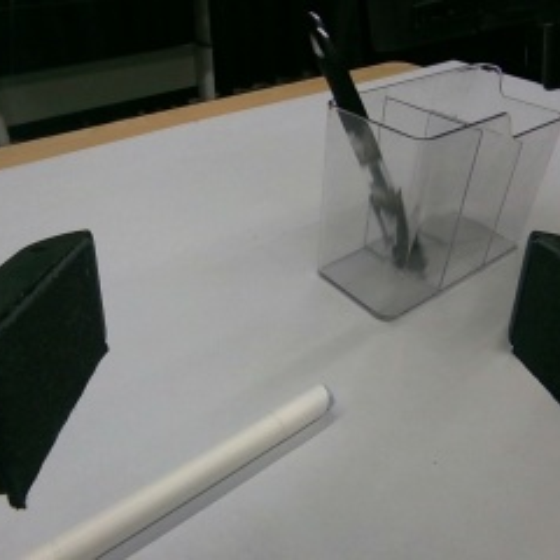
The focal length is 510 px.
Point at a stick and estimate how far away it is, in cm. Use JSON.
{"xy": [208, 474], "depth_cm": 19.0}
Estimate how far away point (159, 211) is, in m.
0.36
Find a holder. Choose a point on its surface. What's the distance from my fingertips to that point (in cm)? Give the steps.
Where the fingertips would meet: pixel (319, 308), depth ≈ 11.2 cm
Holder: pixel (437, 197), depth ≈ 23.1 cm
Ahead = object depth - fingertip depth = 23.1 - 11.2 = 11.9 cm
Right of the fingertips ≈ 6.6 cm
Down from the fingertips ≈ -4.4 cm
Straight-line distance = sqrt(ahead^2 + right^2 + down^2) = sqrt(11.9^2 + 6.6^2 + (-4.4)^2) = 14.3 cm
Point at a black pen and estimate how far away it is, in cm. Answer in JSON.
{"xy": [360, 129], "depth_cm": 22.9}
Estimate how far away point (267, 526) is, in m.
0.18
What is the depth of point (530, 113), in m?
0.29
